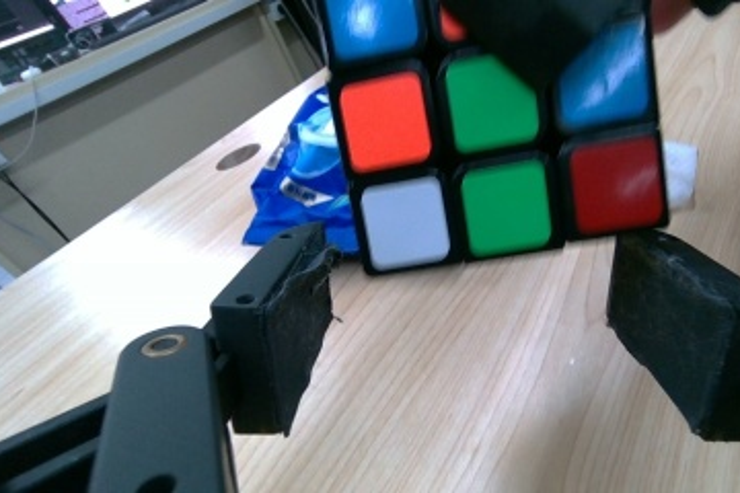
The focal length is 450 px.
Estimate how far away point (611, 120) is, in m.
0.08
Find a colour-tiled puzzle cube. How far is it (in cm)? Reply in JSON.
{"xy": [500, 169], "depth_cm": 8.2}
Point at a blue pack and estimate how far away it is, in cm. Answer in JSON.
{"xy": [299, 183], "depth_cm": 27.2}
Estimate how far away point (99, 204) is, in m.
1.34
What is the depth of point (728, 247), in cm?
18.2
